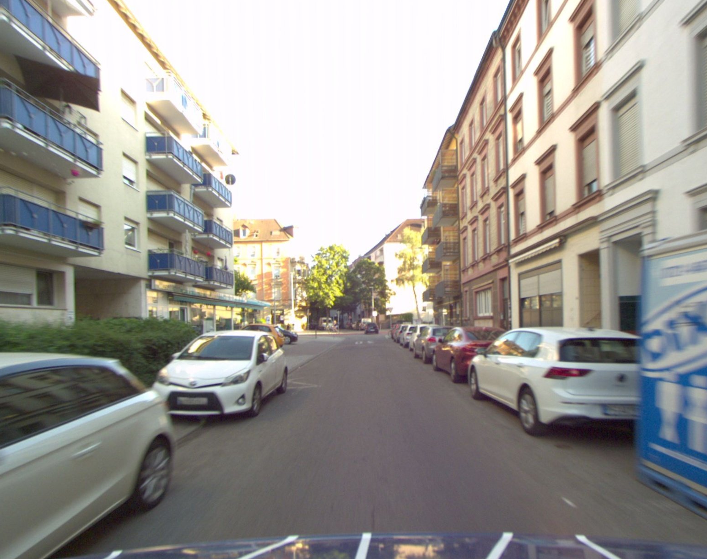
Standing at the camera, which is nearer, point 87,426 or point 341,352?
point 87,426

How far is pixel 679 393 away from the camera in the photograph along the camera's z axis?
3.21 metres

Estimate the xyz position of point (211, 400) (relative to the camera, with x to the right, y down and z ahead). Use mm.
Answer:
(-2238, 1910, 6468)

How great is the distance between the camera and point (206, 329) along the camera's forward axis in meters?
27.0

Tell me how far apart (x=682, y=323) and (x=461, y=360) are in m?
6.51

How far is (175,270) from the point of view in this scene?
20.1 m

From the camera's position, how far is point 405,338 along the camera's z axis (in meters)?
25.1

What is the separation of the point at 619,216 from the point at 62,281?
17.3 metres

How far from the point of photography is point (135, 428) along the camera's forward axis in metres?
3.49

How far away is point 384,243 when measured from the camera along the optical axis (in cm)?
7889

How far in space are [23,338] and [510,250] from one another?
1740 centimetres

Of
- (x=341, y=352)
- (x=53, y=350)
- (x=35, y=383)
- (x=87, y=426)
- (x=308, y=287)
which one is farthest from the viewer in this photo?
(x=308, y=287)

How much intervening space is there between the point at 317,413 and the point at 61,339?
5.13 metres

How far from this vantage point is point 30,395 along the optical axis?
2.71 meters

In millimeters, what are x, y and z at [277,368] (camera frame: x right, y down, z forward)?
(-1648, 1930, 8905)

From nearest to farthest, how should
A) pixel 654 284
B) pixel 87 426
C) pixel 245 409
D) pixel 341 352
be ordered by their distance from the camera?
pixel 87 426 < pixel 654 284 < pixel 245 409 < pixel 341 352

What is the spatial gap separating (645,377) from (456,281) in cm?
2626

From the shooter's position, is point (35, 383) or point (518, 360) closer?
point (35, 383)

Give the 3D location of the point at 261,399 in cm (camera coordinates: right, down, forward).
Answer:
(-171, 225, 766)

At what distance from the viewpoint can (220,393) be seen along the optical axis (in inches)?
260

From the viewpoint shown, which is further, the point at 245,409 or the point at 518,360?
the point at 245,409

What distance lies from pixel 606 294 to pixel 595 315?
1.69 meters

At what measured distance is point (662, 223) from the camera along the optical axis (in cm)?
907
